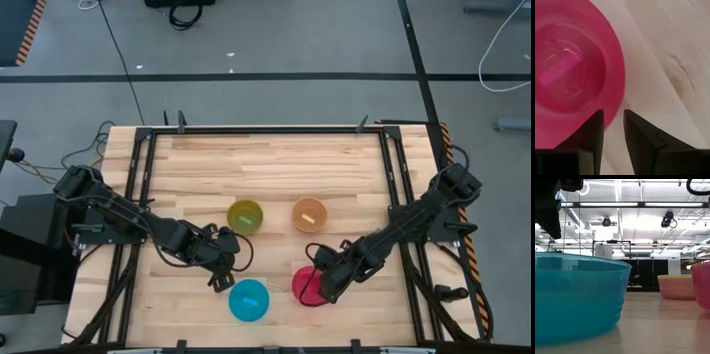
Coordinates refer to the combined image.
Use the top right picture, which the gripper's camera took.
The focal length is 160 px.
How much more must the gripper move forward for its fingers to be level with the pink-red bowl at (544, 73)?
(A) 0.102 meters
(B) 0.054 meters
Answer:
B
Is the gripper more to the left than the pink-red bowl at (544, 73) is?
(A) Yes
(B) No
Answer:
B
